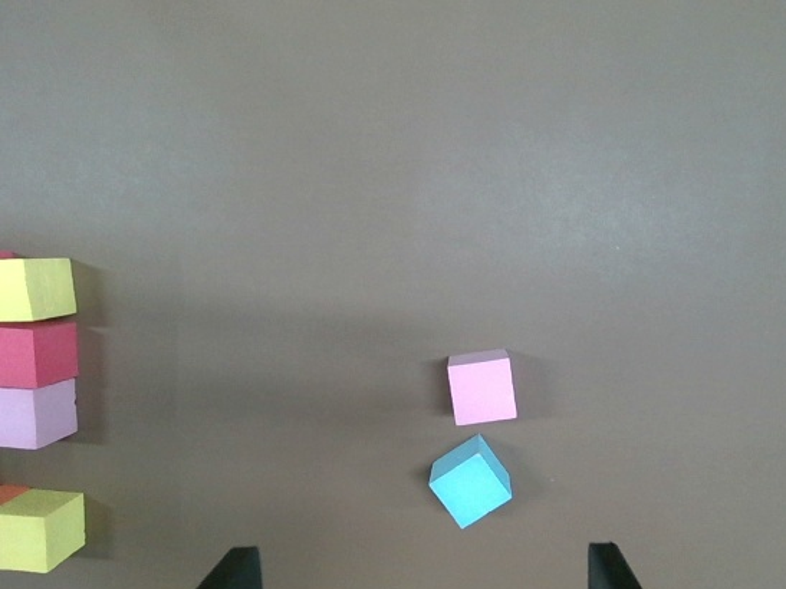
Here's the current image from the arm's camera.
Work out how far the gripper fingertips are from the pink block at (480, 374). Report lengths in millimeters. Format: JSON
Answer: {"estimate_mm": 368}
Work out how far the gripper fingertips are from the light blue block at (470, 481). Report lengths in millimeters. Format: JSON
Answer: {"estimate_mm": 396}
